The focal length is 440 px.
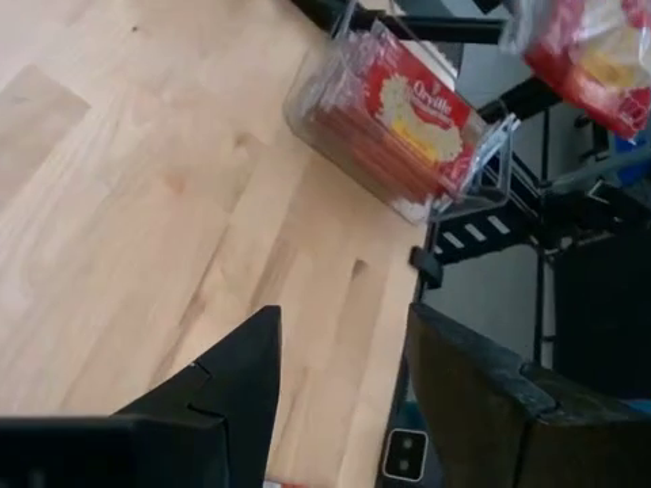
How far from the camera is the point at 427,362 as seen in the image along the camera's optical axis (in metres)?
0.092

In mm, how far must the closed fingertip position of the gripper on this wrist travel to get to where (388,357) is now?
363

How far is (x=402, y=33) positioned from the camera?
513 mm

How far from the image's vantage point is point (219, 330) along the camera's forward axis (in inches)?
13.62

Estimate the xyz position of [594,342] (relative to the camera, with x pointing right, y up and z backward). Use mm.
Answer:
(1202, -441, -2001)

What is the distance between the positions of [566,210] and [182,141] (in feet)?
1.965

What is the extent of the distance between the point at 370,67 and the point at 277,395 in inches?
15.24

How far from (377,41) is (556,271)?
239.0 centimetres

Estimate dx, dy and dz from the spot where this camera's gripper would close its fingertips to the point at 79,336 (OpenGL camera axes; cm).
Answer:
(-16.9, -4.2, -17.3)

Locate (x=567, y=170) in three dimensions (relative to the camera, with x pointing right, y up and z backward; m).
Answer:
(1.555, 0.475, -2.888)

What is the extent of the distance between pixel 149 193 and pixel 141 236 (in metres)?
0.037

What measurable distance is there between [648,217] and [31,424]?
29.54 inches

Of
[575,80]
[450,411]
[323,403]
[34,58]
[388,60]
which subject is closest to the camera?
[450,411]

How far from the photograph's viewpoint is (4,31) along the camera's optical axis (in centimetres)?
30.5

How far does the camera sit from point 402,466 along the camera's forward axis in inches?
15.31

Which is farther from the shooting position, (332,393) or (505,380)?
(332,393)

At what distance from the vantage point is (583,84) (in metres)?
0.278

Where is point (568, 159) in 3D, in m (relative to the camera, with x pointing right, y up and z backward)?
(1.604, 0.559, -2.964)

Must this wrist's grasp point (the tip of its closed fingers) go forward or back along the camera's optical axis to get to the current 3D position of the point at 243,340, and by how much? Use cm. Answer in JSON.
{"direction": "back", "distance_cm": 2.9}

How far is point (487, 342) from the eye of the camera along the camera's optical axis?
8.4cm

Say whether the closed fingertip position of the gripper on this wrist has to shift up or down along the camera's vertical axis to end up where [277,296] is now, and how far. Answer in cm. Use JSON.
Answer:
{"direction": "down", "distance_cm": 2.6}

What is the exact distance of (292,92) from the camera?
47.2cm

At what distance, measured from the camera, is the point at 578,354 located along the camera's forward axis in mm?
2029

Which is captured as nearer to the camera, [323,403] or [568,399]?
[568,399]

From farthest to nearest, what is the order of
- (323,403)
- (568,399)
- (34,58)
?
(323,403) → (34,58) → (568,399)

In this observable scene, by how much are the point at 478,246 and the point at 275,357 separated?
72.4cm
